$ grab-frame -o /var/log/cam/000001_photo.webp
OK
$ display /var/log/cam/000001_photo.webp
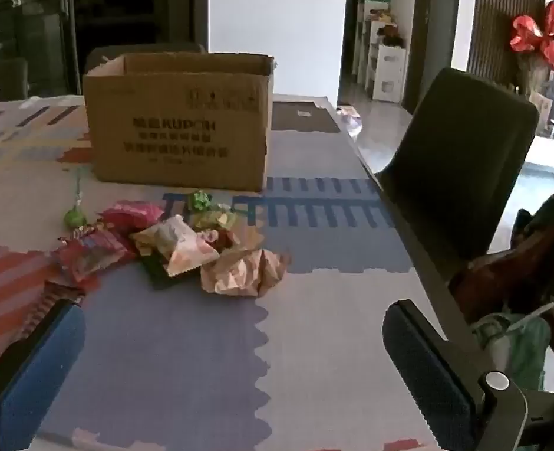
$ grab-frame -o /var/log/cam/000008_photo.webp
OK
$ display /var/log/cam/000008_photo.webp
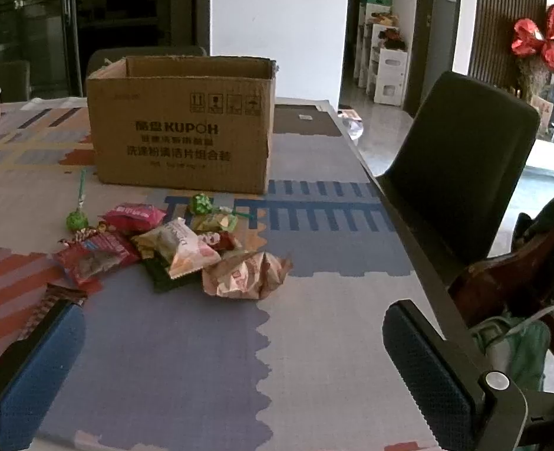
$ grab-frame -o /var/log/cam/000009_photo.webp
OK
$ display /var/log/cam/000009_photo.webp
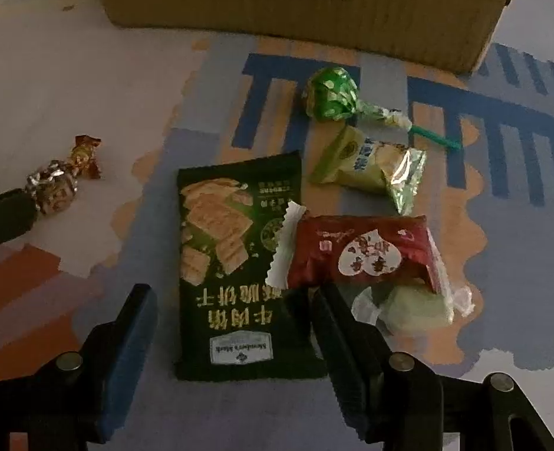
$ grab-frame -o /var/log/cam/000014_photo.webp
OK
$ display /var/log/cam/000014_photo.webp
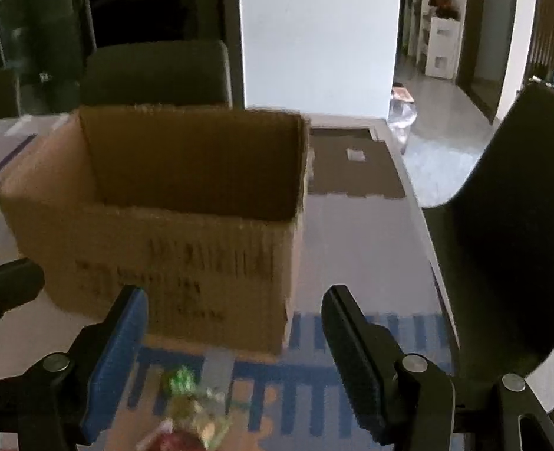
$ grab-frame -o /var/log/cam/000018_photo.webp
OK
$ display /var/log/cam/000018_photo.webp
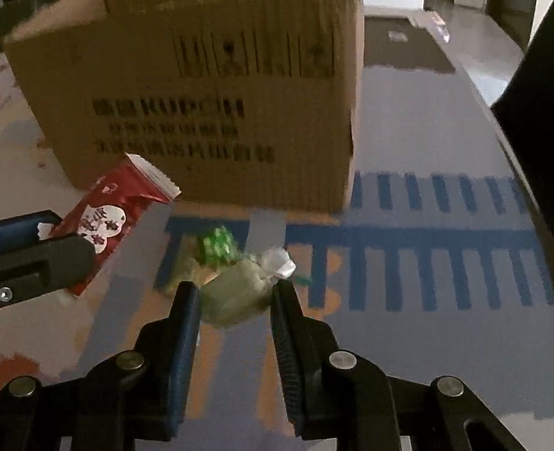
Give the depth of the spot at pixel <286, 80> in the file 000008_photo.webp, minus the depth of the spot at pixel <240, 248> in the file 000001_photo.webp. 1.21 meters
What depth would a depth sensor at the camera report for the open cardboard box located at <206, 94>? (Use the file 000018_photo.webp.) Around 0.19 meters
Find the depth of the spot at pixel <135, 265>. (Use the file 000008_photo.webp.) Around 0.34 meters
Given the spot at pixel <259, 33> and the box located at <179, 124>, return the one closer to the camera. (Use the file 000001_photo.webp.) The box located at <179, 124>
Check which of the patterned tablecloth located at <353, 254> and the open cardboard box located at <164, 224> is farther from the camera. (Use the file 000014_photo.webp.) The patterned tablecloth
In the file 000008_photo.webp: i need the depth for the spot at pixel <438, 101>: Around 0.84 meters
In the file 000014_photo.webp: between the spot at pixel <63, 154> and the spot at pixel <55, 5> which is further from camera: The spot at pixel <55, 5>
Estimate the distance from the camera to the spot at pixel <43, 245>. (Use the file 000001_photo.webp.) Around 0.34 meters
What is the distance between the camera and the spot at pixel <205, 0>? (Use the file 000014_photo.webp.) Around 1.30 meters
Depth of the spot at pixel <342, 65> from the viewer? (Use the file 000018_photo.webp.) Around 0.16 meters
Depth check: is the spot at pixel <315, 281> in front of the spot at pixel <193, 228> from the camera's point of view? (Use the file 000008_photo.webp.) Yes
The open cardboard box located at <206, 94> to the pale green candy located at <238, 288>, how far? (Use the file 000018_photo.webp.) Around 0.12 meters
